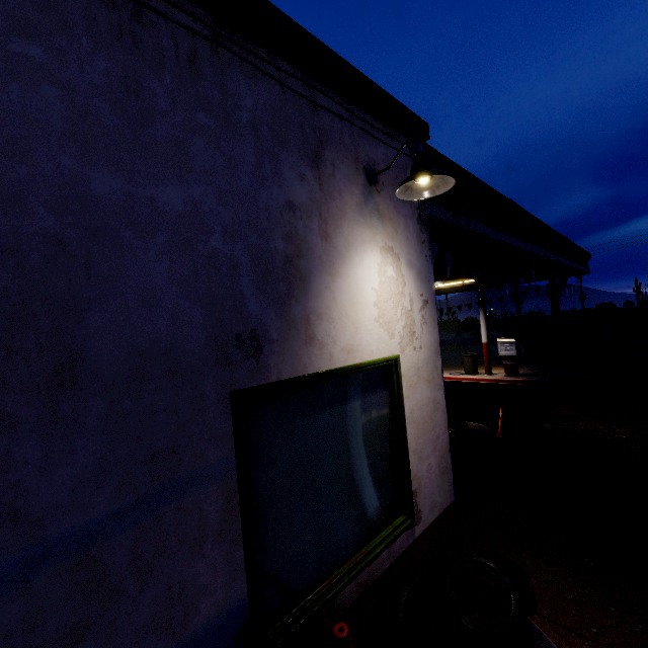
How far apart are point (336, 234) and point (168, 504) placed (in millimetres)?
2081

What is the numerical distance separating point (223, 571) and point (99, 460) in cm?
93

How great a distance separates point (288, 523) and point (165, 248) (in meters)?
1.86

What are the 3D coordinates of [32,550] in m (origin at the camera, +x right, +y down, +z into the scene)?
(-1.12, 0.87, 1.25)

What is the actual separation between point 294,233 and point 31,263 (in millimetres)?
1431

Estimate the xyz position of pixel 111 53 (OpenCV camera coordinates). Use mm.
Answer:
(-1021, -1304, 1560)

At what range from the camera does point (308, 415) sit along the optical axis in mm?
2324

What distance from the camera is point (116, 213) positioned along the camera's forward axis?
5.01ft

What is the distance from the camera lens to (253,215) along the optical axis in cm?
206

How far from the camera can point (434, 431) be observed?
136 inches

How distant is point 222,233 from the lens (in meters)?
1.90

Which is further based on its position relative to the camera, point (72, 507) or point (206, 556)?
point (206, 556)

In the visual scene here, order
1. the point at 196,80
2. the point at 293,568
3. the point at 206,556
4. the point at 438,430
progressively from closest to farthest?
the point at 206,556 → the point at 196,80 → the point at 293,568 → the point at 438,430

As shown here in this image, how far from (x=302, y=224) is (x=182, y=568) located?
7.03ft

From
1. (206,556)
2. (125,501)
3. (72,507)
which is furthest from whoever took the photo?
(206,556)

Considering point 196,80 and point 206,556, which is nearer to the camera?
point 206,556

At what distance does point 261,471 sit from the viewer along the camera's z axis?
6.65 ft

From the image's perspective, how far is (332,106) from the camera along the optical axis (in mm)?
2672

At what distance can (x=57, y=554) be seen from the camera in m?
1.29

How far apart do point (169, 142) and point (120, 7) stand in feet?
2.09

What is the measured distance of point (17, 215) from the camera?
4.22ft

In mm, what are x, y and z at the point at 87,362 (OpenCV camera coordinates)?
(-1027, 169, 1407)

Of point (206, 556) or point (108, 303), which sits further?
point (206, 556)
